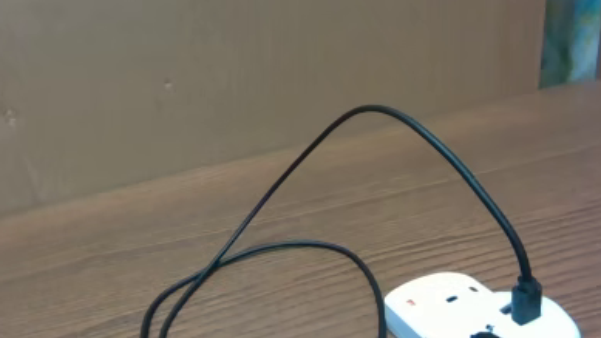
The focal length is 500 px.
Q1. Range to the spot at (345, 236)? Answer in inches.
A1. The camera is 18 inches from the spot at (345, 236).

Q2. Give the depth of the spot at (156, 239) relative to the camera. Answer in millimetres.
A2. Estimated at 488 millimetres.

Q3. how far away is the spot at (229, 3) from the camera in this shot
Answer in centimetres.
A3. About 57 centimetres from the camera.

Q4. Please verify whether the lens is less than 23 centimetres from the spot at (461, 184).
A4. No.

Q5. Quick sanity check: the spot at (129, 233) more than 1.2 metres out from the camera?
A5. No.

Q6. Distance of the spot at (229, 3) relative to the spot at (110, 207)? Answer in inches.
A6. About 11 inches.

